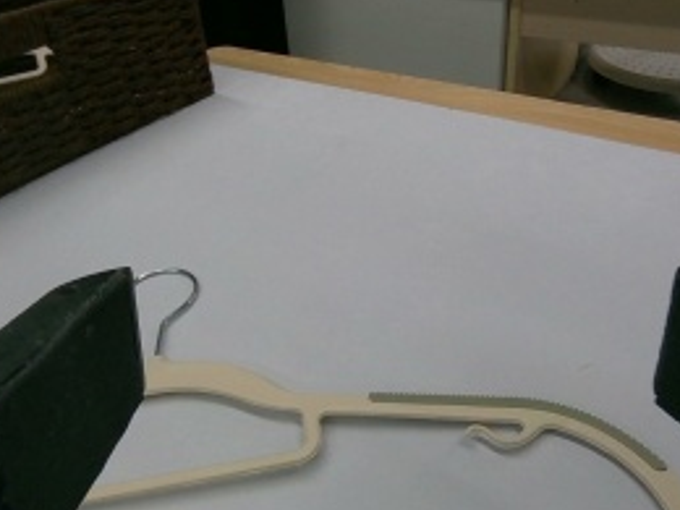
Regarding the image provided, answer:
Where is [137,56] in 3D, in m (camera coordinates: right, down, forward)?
(-0.174, -0.171, 0.489)

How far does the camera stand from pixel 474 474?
8.76 inches

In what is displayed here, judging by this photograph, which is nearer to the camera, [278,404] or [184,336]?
[278,404]

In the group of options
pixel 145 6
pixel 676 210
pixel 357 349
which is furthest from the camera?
pixel 145 6

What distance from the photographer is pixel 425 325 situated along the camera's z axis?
0.29 meters

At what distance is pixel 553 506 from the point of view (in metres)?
0.21

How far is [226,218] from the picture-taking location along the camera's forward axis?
0.39m

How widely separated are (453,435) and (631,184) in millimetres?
228

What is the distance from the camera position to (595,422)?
0.761 feet

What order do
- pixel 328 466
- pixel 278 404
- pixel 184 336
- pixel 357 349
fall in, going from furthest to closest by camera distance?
pixel 184 336 > pixel 357 349 > pixel 278 404 > pixel 328 466

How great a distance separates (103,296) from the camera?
0.253 ft

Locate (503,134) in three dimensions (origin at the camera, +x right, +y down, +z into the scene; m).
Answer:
(0.127, -0.094, 0.440)

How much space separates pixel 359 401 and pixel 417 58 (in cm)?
151.4

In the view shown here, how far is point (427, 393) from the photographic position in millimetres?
256

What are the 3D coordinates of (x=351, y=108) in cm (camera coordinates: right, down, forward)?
(1.1, -13.1, 50.9)

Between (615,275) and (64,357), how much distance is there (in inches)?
11.65

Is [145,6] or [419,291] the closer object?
[419,291]

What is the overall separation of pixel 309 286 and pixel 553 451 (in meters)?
0.15

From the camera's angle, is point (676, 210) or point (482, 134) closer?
point (676, 210)

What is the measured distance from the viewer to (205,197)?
1.353 ft

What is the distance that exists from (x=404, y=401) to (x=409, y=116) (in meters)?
0.30

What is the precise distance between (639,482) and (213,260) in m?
0.25

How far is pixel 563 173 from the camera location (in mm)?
386
